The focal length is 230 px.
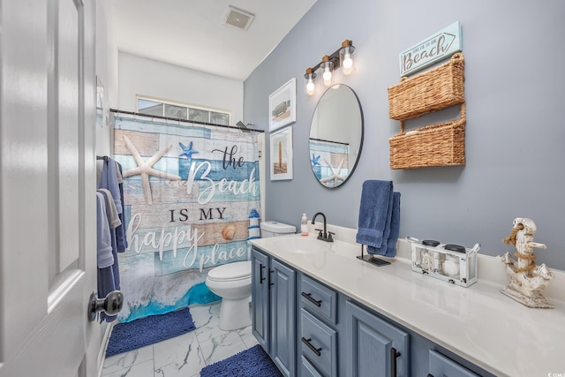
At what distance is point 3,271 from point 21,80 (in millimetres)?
245

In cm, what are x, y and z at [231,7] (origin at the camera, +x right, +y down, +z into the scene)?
(-42, -149, 193)

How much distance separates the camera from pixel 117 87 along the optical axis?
2.47m

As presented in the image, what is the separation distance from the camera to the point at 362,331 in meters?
0.86

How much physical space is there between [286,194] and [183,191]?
39.4 inches

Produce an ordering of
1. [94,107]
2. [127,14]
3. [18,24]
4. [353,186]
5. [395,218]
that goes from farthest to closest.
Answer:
[127,14]
[353,186]
[395,218]
[94,107]
[18,24]

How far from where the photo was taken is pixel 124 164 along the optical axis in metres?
2.02

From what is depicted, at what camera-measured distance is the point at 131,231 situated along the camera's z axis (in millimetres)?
2041

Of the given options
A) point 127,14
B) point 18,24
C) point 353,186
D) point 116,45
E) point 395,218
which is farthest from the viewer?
point 116,45

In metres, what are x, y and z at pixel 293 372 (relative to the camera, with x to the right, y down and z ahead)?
(0.06, 0.98, 1.25)

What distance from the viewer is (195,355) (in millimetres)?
1677

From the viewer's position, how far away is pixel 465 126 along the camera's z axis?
103cm

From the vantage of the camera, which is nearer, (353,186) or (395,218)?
(395,218)

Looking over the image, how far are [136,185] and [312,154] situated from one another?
61.6 inches

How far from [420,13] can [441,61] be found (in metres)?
0.30

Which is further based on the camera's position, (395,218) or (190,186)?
(190,186)

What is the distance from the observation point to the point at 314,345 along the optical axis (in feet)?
3.63

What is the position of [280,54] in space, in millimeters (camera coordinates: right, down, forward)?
(-22, -1359, 2369)

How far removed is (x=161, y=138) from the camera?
2188mm

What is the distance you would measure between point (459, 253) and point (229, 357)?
5.23ft

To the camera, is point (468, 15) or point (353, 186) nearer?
point (468, 15)

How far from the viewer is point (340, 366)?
98 cm

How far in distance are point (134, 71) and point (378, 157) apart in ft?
8.98
